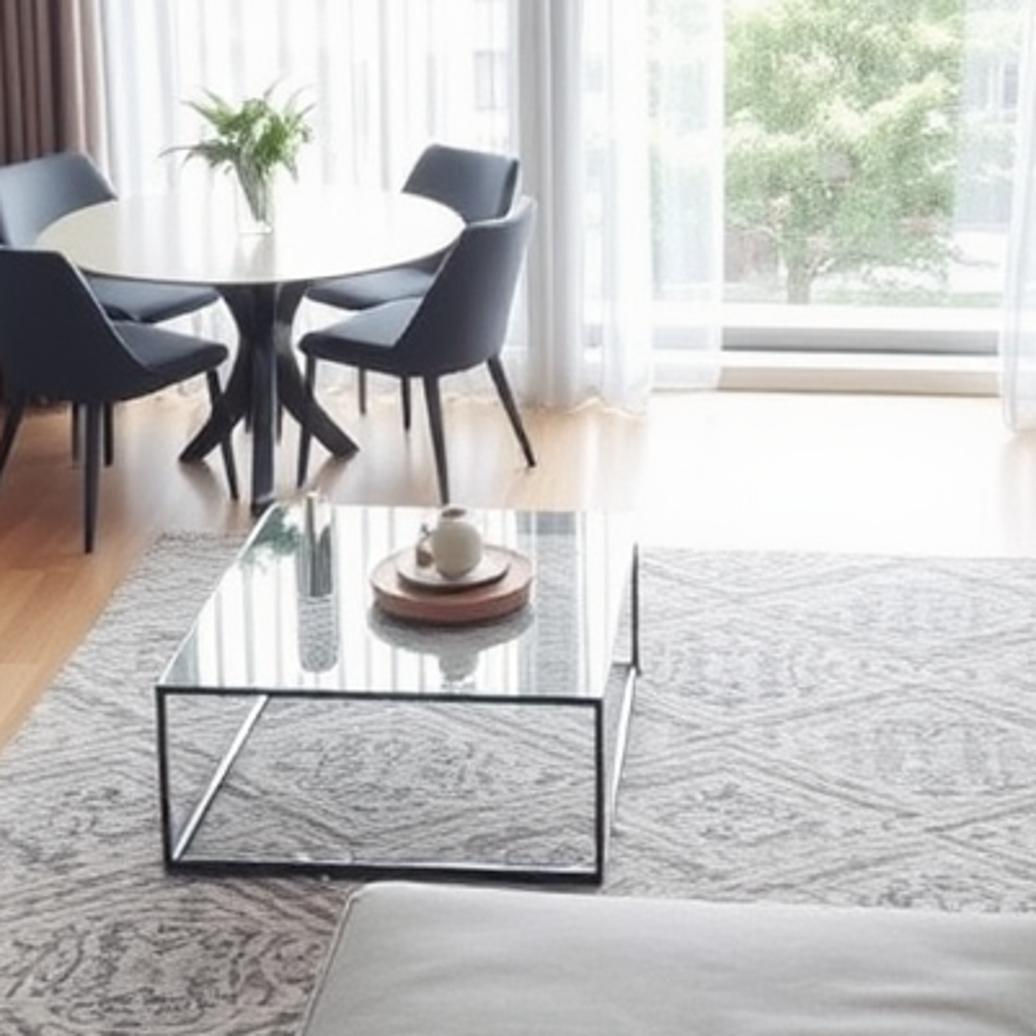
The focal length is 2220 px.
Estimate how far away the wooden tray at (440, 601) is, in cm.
378.3
